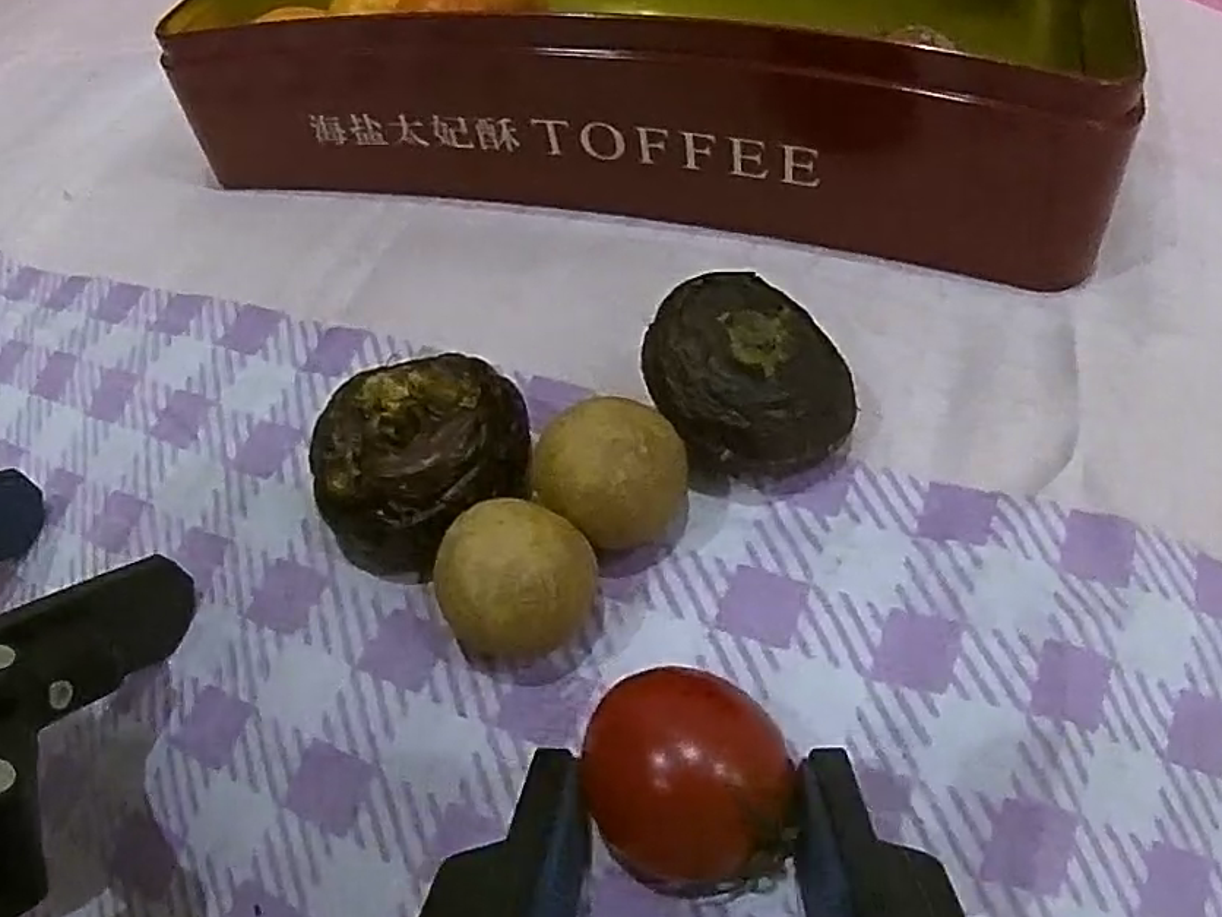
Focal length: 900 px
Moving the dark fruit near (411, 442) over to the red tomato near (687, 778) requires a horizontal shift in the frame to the right.
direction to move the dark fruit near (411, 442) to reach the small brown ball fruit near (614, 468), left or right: right
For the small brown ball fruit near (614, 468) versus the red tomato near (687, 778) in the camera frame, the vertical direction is up.
